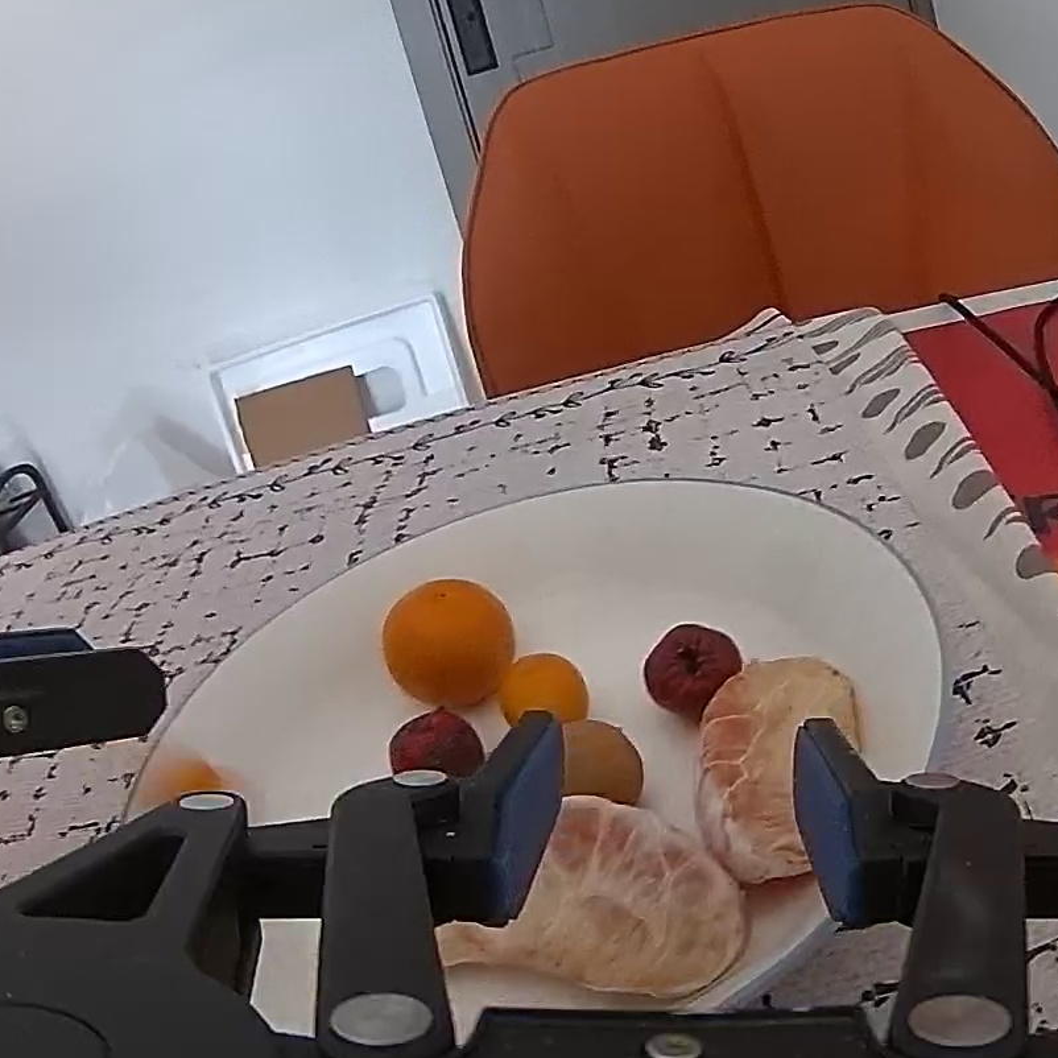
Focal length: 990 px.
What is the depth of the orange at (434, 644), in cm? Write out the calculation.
Real size: about 3.9 cm
Edge pixels: (381, 644), (513, 644)
Size in the image = 513 - 381 = 132 px
Distance = focal length * real size / size in the image = 990 * 3.9 / 132 = 29.2 cm
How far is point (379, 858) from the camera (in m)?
0.08
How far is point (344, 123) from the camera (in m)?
1.54
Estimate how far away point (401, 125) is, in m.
1.55
